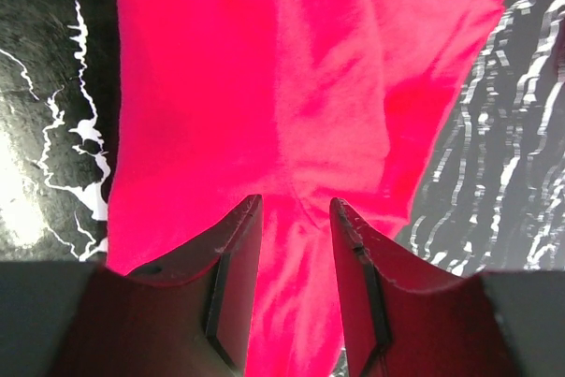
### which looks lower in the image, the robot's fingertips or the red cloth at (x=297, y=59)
the robot's fingertips

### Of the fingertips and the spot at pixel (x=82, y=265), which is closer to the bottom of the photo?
the spot at pixel (x=82, y=265)

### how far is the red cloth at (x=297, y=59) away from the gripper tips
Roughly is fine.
7 cm

